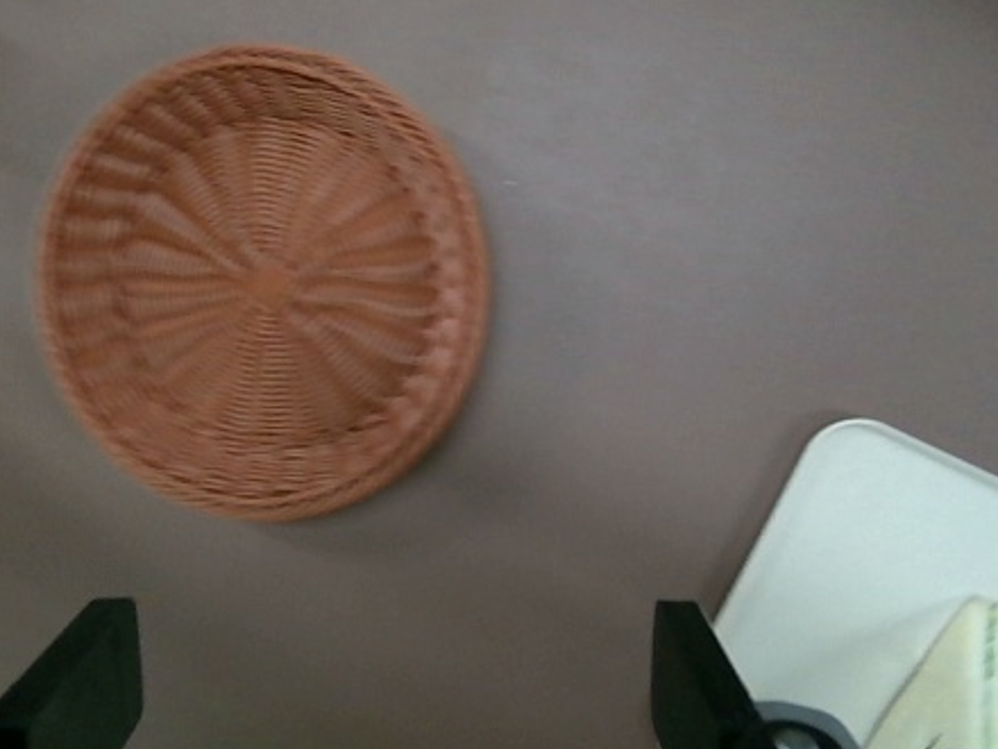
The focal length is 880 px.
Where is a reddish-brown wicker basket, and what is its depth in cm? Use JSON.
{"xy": [261, 278], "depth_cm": 58.6}
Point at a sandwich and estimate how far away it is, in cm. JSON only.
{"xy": [987, 682], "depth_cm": 54.7}
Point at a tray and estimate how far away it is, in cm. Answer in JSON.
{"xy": [874, 536], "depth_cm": 56.0}
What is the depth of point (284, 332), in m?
0.59
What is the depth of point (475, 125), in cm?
57.5
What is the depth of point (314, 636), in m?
0.61
